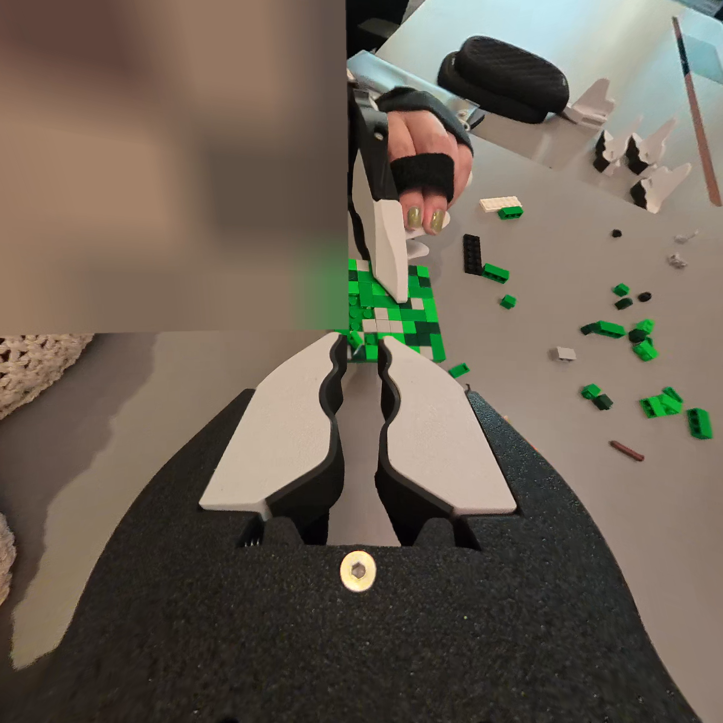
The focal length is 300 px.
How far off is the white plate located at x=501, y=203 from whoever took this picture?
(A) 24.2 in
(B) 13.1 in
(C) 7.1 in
B

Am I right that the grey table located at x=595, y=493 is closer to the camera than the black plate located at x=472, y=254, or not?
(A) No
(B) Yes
B

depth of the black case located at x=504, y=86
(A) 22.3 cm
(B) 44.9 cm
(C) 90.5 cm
B

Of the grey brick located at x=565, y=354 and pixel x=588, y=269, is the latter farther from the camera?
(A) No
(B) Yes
B

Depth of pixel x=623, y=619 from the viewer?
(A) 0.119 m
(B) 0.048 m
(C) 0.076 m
B

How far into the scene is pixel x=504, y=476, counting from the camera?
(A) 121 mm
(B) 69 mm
B

